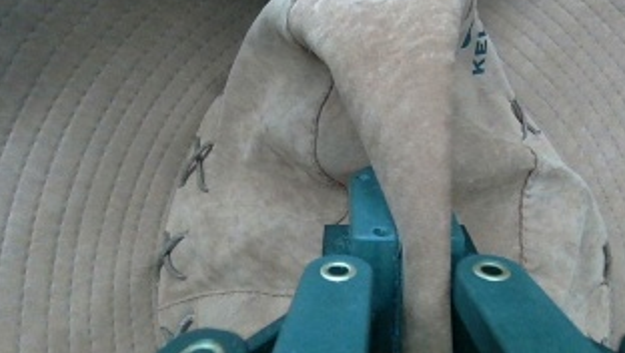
- the spot at (417, 163) camera depth (centimeters): 8.4
- the spot at (433, 103) or the spot at (495, 311) nearer camera: spot at (495, 311)
- point-to-point distance the spot at (495, 311)–the spot at (479, 267) (centimeters): 1.2
- the spot at (423, 239) depth value (centimeters): 8.1
- camera-to-spot at (355, 317) distance (centimeters): 6.2
- the spot at (479, 267) camera range (centimeters): 7.4
- estimated depth of the spot at (475, 321) (centimeters): 6.5
- d(the spot at (423, 239), the spot at (355, 317)) (centimeters): 2.5
